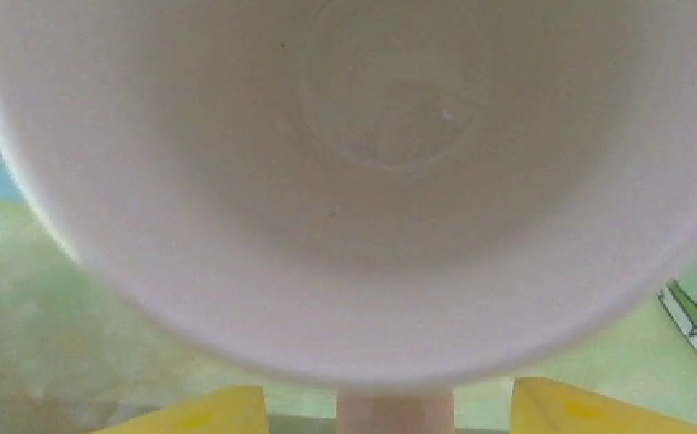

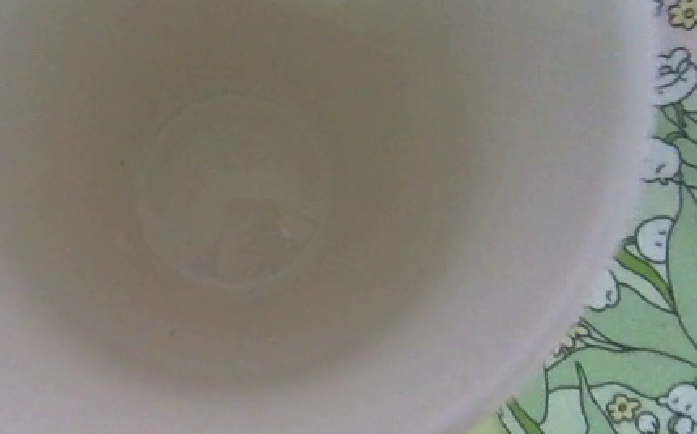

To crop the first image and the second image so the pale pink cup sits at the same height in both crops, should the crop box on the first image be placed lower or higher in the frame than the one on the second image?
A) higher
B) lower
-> A)
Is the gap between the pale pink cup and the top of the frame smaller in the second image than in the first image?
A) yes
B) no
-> B)
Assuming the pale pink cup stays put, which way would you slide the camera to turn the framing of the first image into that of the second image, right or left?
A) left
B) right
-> B)
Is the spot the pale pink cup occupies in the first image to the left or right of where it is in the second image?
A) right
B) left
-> A)
